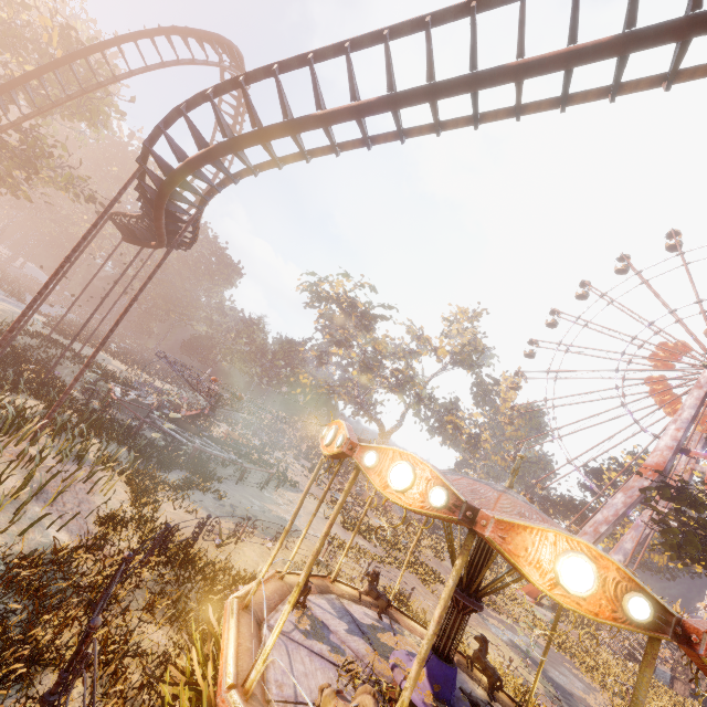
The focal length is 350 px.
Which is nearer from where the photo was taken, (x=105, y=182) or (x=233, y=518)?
(x=233, y=518)

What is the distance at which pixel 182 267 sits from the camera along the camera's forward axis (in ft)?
251

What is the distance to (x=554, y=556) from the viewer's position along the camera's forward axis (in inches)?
144

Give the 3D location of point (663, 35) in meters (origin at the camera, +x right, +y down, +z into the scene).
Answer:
(5.39, -5.52, 6.14)

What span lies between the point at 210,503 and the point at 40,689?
9.64m

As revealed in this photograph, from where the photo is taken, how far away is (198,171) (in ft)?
35.1

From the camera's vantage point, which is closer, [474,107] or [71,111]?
[474,107]

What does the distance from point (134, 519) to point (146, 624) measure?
345 cm

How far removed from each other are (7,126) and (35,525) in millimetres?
23524

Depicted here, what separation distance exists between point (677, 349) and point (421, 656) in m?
48.2

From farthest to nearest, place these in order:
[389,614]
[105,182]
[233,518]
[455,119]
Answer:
[105,182]
[233,518]
[389,614]
[455,119]

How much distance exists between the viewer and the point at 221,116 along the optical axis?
938cm

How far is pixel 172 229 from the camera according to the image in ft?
46.2

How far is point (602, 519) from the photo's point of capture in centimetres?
3222

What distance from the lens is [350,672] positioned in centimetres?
643

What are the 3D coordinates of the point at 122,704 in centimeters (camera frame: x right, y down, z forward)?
(-356, 540, 544)

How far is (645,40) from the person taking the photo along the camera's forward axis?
6250mm

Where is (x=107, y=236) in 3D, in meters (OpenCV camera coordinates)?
(-47.59, -22.56, 68.44)

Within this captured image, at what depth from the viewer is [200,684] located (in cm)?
546

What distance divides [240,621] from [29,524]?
5.30 m

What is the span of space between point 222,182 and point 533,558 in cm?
1248

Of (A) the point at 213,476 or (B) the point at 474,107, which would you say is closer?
(B) the point at 474,107

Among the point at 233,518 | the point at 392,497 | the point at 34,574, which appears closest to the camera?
the point at 392,497
